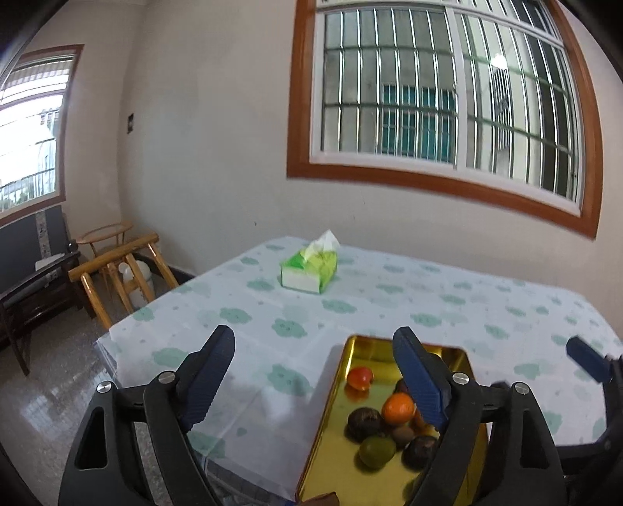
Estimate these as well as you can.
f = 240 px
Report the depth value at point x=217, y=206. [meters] 1.27 meters
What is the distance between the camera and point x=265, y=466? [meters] 0.17 meters
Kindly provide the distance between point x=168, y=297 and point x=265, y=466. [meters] 0.41 meters
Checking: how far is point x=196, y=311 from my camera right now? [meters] 0.42 meters
